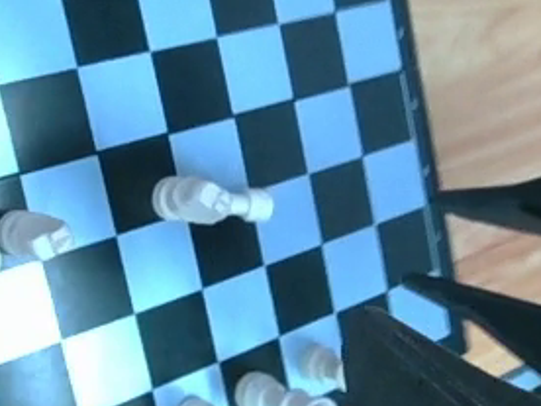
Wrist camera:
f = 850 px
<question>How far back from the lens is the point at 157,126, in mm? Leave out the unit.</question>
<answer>326</answer>
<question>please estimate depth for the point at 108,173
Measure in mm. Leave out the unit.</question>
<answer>314</answer>
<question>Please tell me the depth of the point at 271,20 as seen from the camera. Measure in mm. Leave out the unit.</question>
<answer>357</answer>
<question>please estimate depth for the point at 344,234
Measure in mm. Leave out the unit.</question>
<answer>384</answer>
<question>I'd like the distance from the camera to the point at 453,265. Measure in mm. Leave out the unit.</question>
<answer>428</answer>
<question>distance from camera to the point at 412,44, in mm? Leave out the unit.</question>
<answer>407</answer>
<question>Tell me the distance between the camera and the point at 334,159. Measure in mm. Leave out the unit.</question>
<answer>379</answer>
